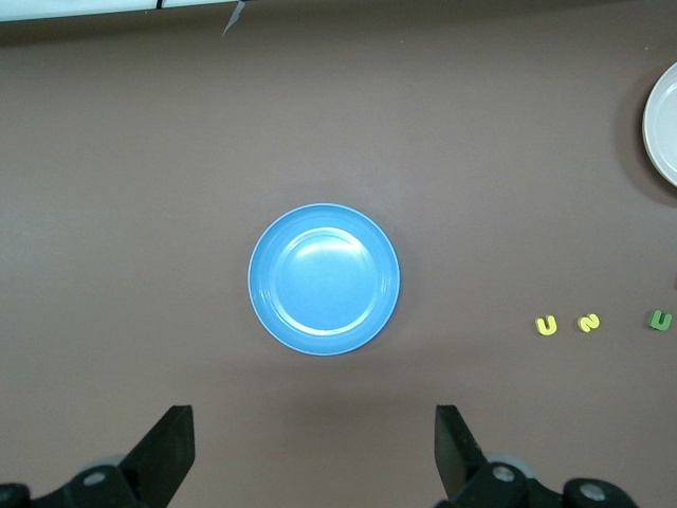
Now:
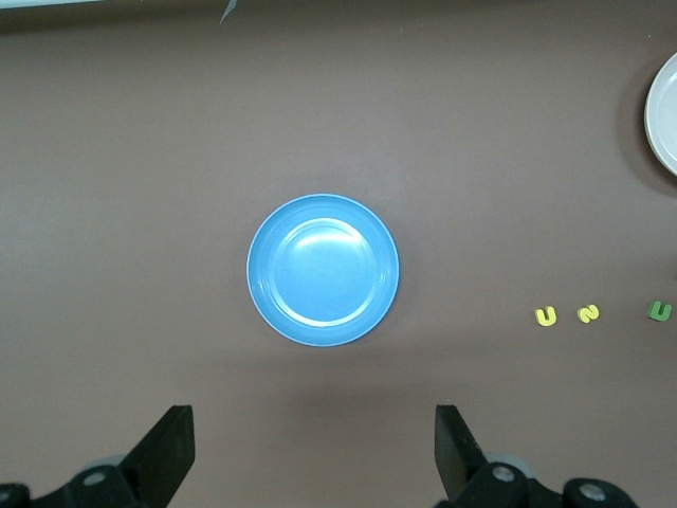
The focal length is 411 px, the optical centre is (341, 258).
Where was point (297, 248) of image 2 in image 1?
[298, 257]
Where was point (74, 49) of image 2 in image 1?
[79, 60]
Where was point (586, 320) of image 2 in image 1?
[587, 329]
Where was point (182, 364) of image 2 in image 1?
[183, 373]
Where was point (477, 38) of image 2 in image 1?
[477, 50]
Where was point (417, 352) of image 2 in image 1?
[418, 361]
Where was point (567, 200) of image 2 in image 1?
[567, 210]
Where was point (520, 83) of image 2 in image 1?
[520, 94]
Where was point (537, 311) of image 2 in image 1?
[538, 320]
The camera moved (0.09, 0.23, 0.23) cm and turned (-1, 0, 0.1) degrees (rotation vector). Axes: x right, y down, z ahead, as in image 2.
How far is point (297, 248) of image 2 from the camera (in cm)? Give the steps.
In image 1: (298, 257)
Lens distortion: small
Without the rotation = (298, 257) rotated by (1, 0, -0.1) degrees = (298, 250)
Disparity in y = 250 − 248 = 2 px, too small to triangulate
Estimated depth ≈ 54.9 cm
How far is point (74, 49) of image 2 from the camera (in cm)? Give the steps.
In image 1: (79, 60)
Lens distortion: small
Without the rotation = (79, 60) rotated by (1, 0, -0.1) degrees = (76, 52)
Disparity in y = 52 − 49 = 3 px, too small to triangulate
Estimated depth ≈ 57.0 cm
